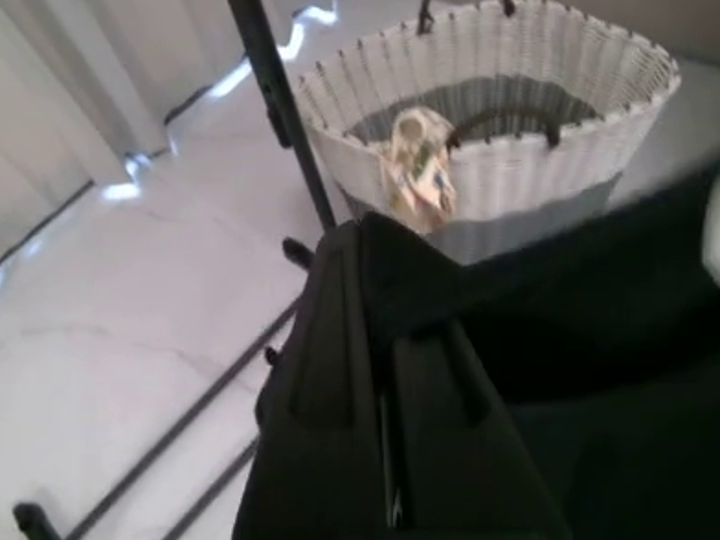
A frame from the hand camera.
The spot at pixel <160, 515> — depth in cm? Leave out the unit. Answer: 103
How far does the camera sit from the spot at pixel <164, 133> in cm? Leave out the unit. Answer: 154
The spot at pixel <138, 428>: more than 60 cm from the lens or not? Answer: yes
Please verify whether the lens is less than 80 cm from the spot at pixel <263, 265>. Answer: no
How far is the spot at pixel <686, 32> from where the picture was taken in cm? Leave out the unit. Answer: 138
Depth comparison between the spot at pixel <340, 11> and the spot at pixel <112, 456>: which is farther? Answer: spot at pixel <340, 11>
